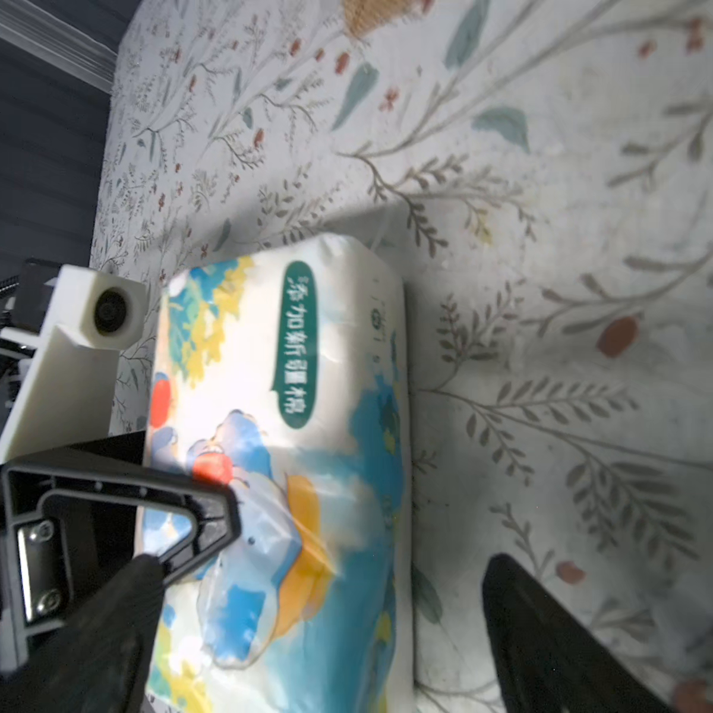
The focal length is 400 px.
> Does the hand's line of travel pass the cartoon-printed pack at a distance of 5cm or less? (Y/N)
Y
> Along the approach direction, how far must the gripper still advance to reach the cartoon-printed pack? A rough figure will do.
Approx. 4cm
